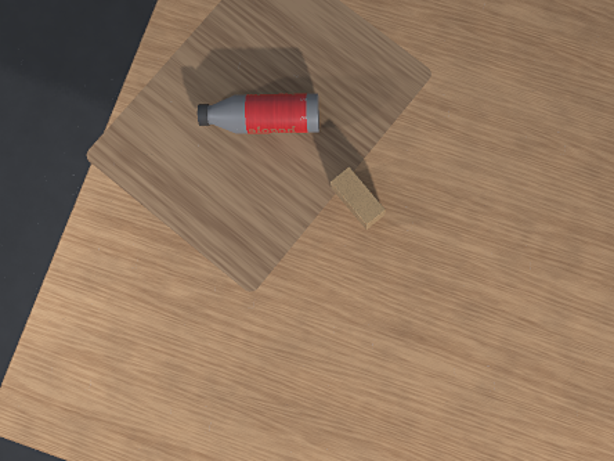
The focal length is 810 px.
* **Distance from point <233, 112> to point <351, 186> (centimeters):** 18.8
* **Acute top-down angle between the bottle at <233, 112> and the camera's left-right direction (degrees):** 1
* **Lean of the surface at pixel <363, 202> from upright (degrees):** 90
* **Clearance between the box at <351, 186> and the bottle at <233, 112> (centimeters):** 6.7
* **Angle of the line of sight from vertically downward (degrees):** 9
